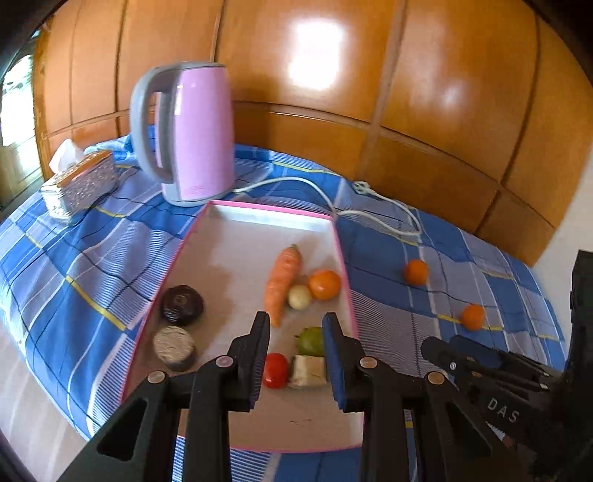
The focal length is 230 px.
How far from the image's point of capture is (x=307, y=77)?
0.364 metres

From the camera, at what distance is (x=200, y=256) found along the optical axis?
26.5cm

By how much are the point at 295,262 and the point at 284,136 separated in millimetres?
352

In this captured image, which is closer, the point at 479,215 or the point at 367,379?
the point at 367,379

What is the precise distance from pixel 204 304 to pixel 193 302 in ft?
0.079

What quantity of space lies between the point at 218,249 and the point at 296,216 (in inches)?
4.77

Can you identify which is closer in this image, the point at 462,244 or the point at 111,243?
the point at 111,243

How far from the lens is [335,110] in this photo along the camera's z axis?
405mm

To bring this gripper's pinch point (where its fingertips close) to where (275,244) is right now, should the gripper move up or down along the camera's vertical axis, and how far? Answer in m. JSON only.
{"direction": "up", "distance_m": 0.054}

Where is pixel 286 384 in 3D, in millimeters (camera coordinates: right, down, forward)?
(-6, 102, 165)

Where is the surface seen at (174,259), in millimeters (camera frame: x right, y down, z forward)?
(-129, 1, 220)

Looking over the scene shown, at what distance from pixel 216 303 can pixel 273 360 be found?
91mm

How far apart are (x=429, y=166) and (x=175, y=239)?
0.532m

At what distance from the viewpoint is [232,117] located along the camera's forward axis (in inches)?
12.55

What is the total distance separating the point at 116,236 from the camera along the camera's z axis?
27.8 cm

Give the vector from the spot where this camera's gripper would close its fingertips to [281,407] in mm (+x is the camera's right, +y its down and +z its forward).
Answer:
(-10, 88, 29)

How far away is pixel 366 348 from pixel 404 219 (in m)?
0.311

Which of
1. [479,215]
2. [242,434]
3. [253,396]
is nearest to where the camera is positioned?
[253,396]

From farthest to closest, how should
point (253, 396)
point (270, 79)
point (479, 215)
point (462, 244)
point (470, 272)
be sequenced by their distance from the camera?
point (479, 215) > point (462, 244) > point (270, 79) > point (470, 272) > point (253, 396)

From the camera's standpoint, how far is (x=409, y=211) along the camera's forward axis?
1.460ft

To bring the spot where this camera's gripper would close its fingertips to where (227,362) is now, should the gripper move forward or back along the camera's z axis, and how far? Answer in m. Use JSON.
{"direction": "back", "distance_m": 0.054}

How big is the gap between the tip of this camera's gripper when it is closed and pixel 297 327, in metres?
0.097

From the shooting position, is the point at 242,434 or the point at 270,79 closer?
the point at 242,434

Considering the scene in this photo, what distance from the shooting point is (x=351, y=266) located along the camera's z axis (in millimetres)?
310

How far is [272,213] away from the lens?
32.5cm

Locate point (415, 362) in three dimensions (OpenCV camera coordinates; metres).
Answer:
(0.135, 0.116, 0.209)

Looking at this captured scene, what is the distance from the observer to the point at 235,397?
64mm
